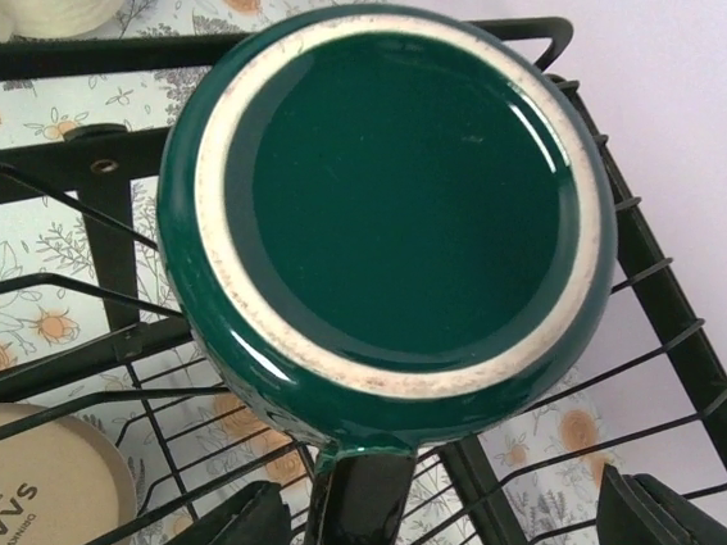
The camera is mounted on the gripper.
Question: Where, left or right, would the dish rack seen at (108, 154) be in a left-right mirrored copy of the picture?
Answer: right

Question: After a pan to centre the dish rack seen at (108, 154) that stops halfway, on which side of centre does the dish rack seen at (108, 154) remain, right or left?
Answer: left

